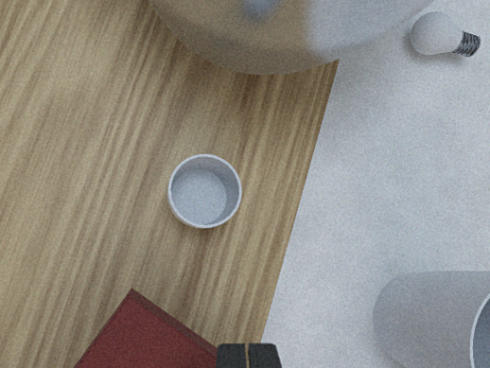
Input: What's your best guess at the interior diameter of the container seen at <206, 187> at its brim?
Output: 4cm
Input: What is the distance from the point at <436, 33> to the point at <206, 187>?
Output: 17cm
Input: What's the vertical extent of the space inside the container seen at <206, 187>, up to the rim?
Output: 3cm
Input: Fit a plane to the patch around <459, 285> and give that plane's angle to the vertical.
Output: 1 deg
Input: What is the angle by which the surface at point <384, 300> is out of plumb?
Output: 6 deg
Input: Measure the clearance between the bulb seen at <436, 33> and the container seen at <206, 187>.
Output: 15cm
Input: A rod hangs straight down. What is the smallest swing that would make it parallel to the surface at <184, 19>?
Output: 9 deg
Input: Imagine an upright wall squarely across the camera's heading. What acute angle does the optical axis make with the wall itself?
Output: 15 deg
